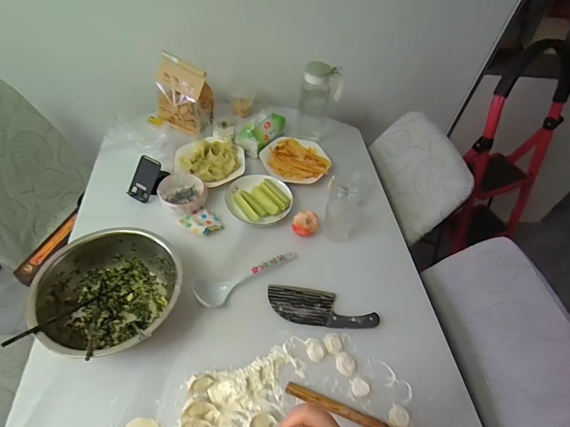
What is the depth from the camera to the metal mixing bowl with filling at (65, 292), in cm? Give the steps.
Edge pixels: (29, 292), (180, 292)
True span across the view: about 29.8 cm
Span in pixels = 180 - 29 = 151 px
Focal length: about 340 px
Depth = focal length * true span / span in pixels = 340 * 29.8 / 151 = 67.1 cm
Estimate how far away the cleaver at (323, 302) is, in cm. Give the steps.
Edge pixels: (268, 301), (379, 317)
True span across the view: about 24.3 cm
Span in pixels = sqrt((379 - 268)^2 + (317 - 301)^2) = 112 px
Depth = focal length * true span / span in pixels = 340 * 24.3 / 112 = 73.8 cm
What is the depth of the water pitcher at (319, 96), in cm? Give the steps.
Edge pixels: (324, 62), (314, 141)
True span across the view: about 25.3 cm
Span in pixels = sqrt((324 - 314)^2 + (141 - 62)^2) = 80 px
Depth = focal length * true span / span in pixels = 340 * 25.3 / 80 = 107.5 cm
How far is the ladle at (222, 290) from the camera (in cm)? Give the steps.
Edge pixels: (191, 288), (297, 255)
True span across the view: about 24.5 cm
Span in pixels = sqrt((297 - 191)^2 + (288 - 255)^2) = 111 px
Depth = focal length * true span / span in pixels = 340 * 24.5 / 111 = 75.0 cm
